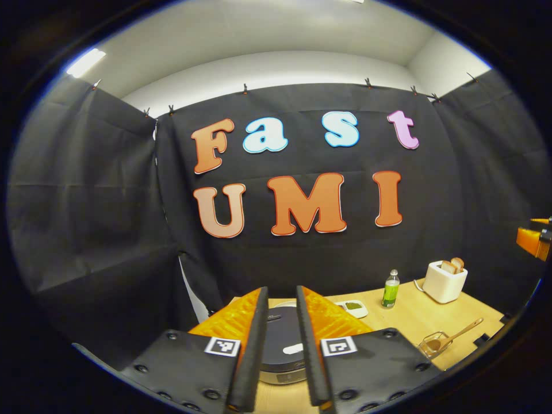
1. Which is closer: the point at (170, 158), the point at (312, 165)?
the point at (312, 165)
2. How far apart, point to point, are the point at (225, 277) and the point at (170, 158)? Round it.
92 cm
3. From this vantage point, how far off is the point at (183, 305)? Round it.
92 cm
4. Camera distance of the point at (225, 277)? Round it.
101 cm
5. Where along the depth axis is the point at (183, 112), counting from the camera? Round it.
98 cm
